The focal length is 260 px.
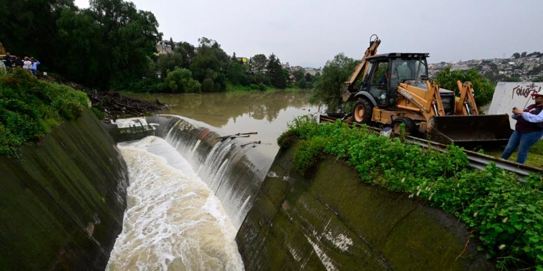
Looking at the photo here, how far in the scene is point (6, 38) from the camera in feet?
95.8

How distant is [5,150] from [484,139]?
1061 centimetres

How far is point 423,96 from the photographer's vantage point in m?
6.45

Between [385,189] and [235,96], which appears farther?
[235,96]

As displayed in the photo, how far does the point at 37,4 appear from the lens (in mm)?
29750

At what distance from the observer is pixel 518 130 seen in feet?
15.5

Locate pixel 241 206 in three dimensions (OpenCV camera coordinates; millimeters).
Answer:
(-1021, 2448, 8758)

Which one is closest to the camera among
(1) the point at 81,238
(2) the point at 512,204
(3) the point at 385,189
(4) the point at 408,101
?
(2) the point at 512,204

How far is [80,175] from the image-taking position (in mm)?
7566

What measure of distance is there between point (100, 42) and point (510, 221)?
39.2m

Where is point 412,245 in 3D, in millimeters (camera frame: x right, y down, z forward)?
(1864, 1466, 3383)

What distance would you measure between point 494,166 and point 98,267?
322 inches

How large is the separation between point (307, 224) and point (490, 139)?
4.92 m

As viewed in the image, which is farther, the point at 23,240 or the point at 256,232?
the point at 256,232

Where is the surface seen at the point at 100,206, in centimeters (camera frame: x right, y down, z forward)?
(-512, 212, 763)

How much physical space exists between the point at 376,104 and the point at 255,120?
19801 millimetres

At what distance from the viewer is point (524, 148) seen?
4.67 meters

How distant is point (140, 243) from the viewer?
7797mm

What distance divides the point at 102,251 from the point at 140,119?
596 inches

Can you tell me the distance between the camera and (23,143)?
5.96m

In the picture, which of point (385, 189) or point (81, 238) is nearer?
point (385, 189)

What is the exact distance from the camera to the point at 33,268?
4551mm

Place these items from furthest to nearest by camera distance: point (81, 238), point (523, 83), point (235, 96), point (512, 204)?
point (235, 96) → point (523, 83) → point (81, 238) → point (512, 204)
